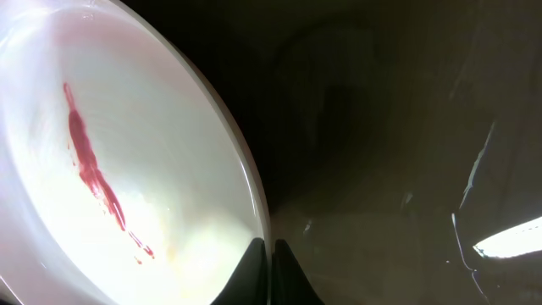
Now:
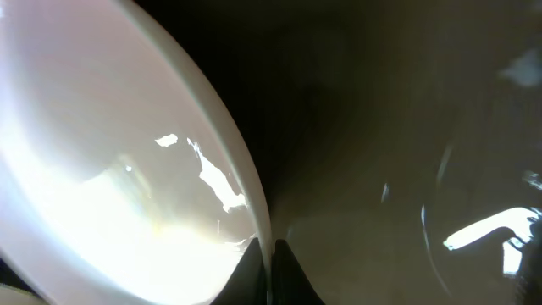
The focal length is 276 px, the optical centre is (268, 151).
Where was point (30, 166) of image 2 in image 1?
[52, 134]
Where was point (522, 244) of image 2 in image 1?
out of view
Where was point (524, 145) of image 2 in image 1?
out of view
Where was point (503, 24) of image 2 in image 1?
out of view
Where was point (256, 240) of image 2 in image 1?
on the gripper
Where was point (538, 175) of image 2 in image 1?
out of view
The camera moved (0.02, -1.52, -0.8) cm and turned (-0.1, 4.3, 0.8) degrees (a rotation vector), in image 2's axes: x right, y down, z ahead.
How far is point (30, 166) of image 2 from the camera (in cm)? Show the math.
In image 1: (52, 134)
Lens distortion: small
Corrected for the turn = (52, 134) rotated by (0.1, -4.3, -0.8) degrees = (16, 136)
Parallax in y = 136 - 166 = -30 px
Pixels from centre = 136 - 151 = -15 px
Depth = (focal length × move down - pixels from centre × move ahead) / parallax = (276 × (-1.52) - (-15) × (-0.8)) / (-30) = (-419.52 - 12) / (-30) = -431.52 / (-30) = 14.4 cm
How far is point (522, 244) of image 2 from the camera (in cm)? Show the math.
In image 1: out of view, so can't triangulate
Estimated depth ≈ 8.6 cm
